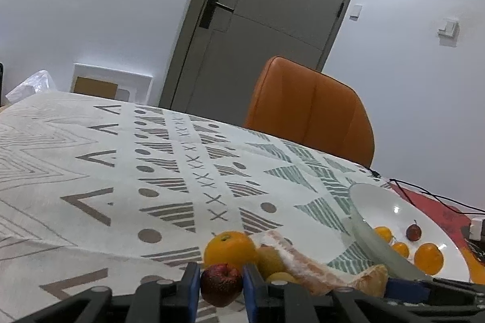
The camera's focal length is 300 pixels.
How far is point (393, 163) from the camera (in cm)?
112.3
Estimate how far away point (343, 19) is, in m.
1.494
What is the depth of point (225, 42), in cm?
150.2
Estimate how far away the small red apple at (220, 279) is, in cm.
14.3
